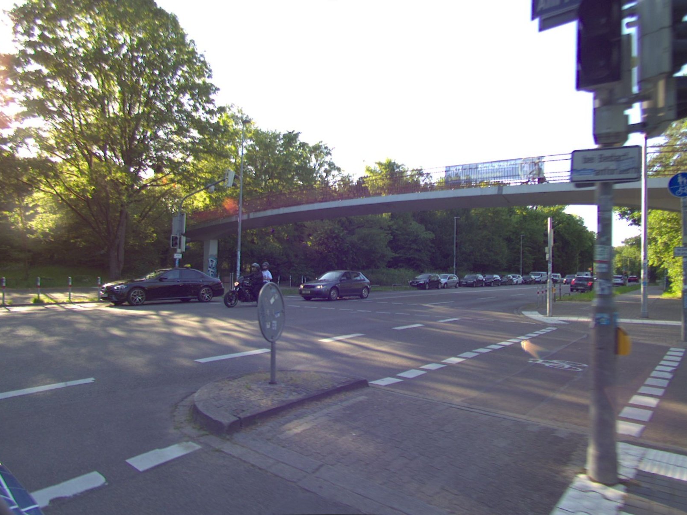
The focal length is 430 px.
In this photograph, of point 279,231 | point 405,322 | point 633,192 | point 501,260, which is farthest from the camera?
point 501,260

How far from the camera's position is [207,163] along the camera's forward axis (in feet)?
126

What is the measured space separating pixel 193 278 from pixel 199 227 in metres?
21.1

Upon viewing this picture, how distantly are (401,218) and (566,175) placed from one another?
118 ft

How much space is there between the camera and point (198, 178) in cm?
2856

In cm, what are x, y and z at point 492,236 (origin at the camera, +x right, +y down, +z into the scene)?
(2334, -327, 6752)

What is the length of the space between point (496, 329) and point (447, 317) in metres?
2.64

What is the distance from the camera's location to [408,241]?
51868 mm

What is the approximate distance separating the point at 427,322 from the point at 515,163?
1217 cm

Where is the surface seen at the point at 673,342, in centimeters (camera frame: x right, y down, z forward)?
(767, 191, 1011)

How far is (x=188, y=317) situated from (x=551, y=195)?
17.6 meters

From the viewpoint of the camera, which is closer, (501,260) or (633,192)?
(633,192)

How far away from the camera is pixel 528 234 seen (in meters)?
80.4

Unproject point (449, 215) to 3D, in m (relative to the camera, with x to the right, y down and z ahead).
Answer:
(15.70, -6.08, 64.01)

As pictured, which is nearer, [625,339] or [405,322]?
[625,339]

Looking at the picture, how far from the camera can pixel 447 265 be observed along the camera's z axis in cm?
5523

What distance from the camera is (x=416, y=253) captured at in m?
50.6

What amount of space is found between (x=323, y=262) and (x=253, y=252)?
24.8 ft

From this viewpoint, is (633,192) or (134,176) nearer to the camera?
(633,192)

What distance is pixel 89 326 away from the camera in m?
9.47

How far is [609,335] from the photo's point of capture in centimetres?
1097

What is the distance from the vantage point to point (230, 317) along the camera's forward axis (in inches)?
463

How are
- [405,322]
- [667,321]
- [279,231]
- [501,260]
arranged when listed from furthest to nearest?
[501,260] → [279,231] → [667,321] → [405,322]
